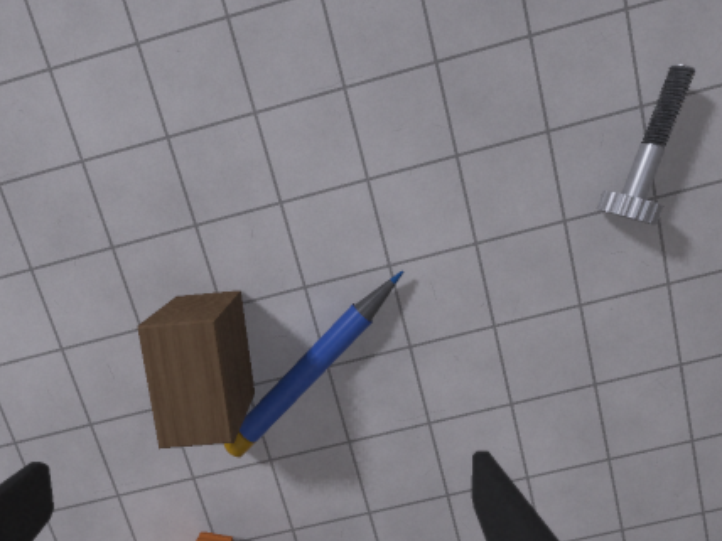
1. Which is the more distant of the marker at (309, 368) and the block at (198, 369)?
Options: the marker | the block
the marker
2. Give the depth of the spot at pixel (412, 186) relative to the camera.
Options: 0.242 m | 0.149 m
0.242 m
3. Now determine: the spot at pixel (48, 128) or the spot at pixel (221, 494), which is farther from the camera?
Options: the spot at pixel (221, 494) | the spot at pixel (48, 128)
the spot at pixel (221, 494)
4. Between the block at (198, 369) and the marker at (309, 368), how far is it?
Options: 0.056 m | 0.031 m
0.056 m
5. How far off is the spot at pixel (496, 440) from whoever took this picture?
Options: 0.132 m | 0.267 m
0.267 m
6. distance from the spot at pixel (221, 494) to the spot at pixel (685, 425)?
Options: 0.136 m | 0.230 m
0.230 m
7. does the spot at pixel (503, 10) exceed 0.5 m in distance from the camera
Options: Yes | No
No
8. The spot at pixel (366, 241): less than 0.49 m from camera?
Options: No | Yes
Yes
